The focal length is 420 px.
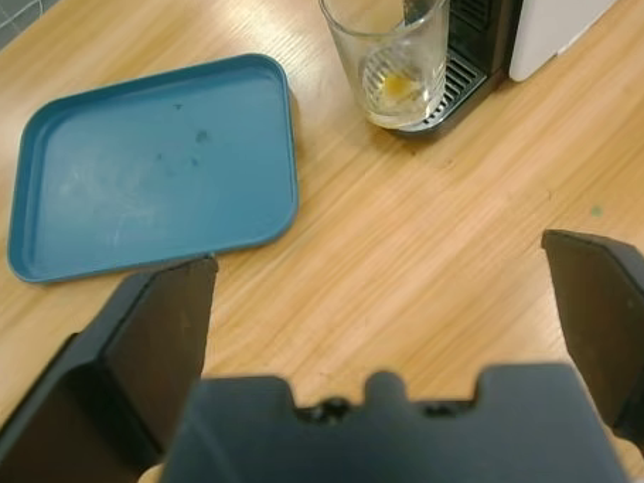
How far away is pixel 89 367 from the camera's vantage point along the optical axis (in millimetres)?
74

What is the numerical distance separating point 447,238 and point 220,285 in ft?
0.559

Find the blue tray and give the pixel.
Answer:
(153,167)

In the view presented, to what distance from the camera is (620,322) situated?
7.6cm

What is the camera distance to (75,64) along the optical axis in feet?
1.447

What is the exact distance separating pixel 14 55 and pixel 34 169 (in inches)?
5.73

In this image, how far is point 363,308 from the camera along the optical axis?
0.287 m

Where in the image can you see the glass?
(388, 24)

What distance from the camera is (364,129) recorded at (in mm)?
338

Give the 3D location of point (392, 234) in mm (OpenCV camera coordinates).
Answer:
(51, -5, 301)

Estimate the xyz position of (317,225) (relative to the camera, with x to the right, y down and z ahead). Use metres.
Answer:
(-0.003, -0.011, 0.319)

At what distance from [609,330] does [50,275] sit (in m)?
0.394

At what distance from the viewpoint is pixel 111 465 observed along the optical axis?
0.259 feet

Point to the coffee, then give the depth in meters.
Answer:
(397, 85), 0.262 meters

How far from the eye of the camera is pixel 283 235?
1.060 ft

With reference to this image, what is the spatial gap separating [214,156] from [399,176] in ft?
0.499

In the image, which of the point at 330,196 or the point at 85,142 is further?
the point at 85,142

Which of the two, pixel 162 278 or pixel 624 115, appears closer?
pixel 162 278

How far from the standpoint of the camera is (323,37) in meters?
0.380
